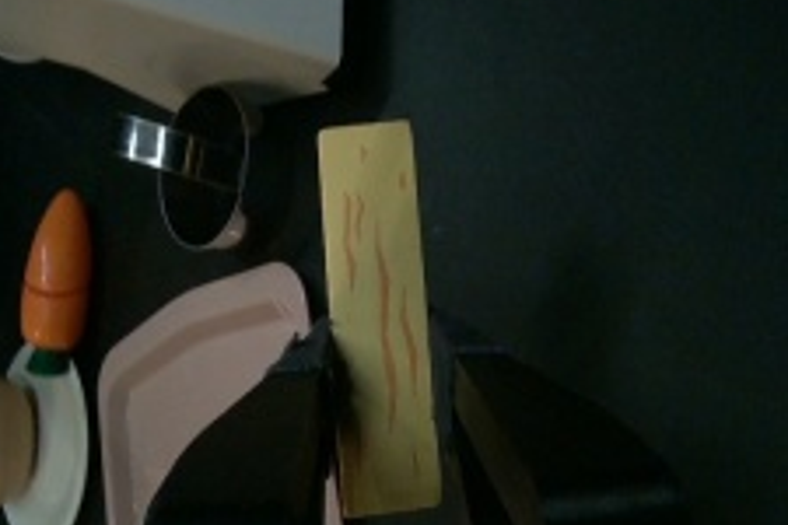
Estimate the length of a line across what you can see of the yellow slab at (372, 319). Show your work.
Actual span ≈ 2.1 cm
Edges: (333, 322), (424, 316)
Span in the image = √((424 − 333)² + (322 − 316)²) = 91 px
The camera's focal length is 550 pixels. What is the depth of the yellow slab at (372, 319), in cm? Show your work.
Depth = focal length × actual span ÷ span in the image = 550 × 2.1 ÷ 91 = 12.7 cm
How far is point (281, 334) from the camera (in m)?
0.253
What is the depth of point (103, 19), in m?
0.197
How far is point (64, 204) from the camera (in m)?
0.323
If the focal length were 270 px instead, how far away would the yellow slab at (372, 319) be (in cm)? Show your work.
Depth = focal length × actual span ÷ span in the image = 270 × 2.1 ÷ 91 = 6.2 cm
